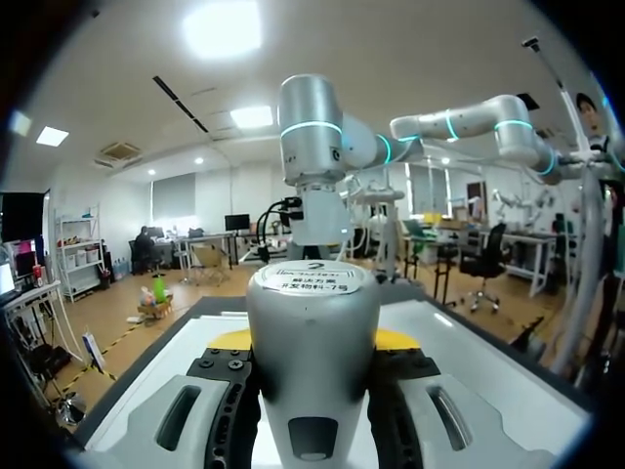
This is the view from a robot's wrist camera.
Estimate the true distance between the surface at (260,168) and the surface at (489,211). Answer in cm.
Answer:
589.4 centimeters
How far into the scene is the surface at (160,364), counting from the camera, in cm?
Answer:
22.8 centimeters
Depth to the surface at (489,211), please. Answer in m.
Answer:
3.843 meters
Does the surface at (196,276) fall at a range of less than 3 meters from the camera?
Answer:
nope
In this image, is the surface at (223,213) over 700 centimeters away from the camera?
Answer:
nope
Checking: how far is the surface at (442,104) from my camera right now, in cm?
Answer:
211.9 centimeters
